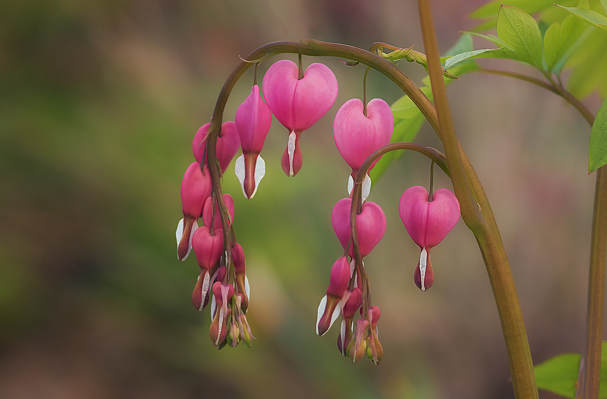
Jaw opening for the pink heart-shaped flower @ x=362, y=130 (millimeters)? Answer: Looks like 18 mm.
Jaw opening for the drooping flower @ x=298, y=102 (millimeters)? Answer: Looks like 21 mm.
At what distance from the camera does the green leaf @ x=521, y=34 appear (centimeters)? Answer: 18.8 cm or so.
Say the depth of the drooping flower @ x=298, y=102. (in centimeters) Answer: 17.0 cm from the camera.
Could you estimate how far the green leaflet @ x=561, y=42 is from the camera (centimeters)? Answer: About 20.2 cm from the camera.
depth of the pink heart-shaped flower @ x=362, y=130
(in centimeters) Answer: The depth is 16.8 cm.
